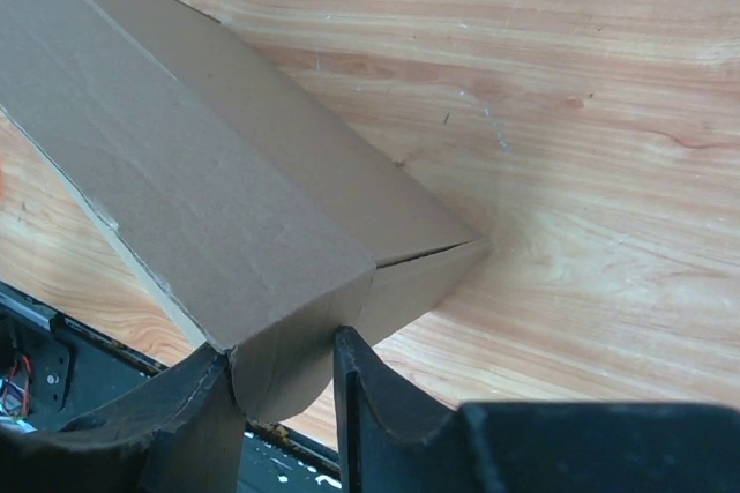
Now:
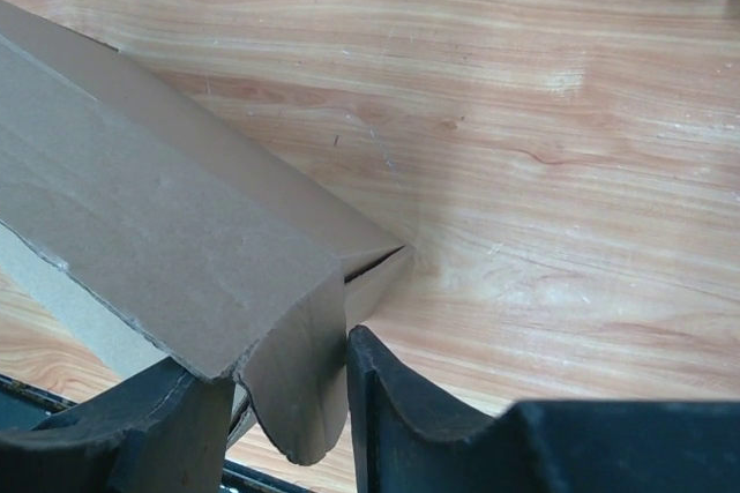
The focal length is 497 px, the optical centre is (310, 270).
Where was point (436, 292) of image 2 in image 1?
[545, 283]
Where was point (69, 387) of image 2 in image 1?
[162, 351]
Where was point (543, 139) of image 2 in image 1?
[687, 119]
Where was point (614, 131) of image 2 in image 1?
out of view
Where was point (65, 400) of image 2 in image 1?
[157, 362]
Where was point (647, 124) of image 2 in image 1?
out of view
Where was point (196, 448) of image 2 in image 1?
on the gripper
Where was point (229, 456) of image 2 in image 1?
[310, 434]
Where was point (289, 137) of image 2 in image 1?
[396, 114]
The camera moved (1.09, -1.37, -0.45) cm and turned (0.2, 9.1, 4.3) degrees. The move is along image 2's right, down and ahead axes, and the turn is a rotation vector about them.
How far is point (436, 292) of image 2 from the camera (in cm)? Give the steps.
Match in image 1: (545, 283)
Lens distortion: small
Corrected for the turn = (545, 283) rotated by (-0.2, -9.1, -4.3) degrees = (455, 270)
Shift in y = 270 - 292 = -22 px
Pixels from centre = 270 - 270 = 0 px
Depth = (focal length * move down - pixels from centre * move ahead) / shift = (497 * (-1.37) - 0 * (-0.45)) / (-22) = (-680.89 - 0) / (-22) = -680.89 / (-22) = 30.9 cm
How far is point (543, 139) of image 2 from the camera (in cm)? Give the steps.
Match in image 1: (687, 119)
Lens distortion: small
Corrected for the turn = (687, 119) rotated by (-0.2, -9.1, -4.3) degrees = (564, 113)
Shift in y = 113 - 139 = -26 px
Pixels from centre = 113 - 270 = -157 px
Depth = (focal length * move down - pixels from centre * move ahead) / shift = (497 * (-1.37) - (-157) * (-0.45)) / (-26) = (-680.89 - 70.65) / (-26) = -751.54 / (-26) = 28.9 cm
